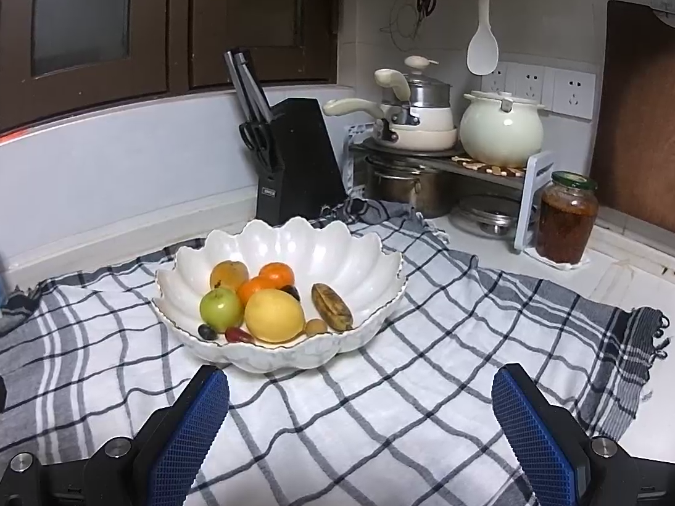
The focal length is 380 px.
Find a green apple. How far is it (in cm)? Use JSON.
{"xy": [220, 308], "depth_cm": 38.2}
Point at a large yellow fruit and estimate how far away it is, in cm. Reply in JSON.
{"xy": [274, 315], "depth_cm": 37.1}
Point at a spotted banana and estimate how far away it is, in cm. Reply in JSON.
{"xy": [331, 306], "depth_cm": 41.0}
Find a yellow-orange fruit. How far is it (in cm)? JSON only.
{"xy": [229, 276], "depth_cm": 44.4}
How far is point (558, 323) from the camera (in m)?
0.436
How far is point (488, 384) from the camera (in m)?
0.351
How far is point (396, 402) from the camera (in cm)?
33.2
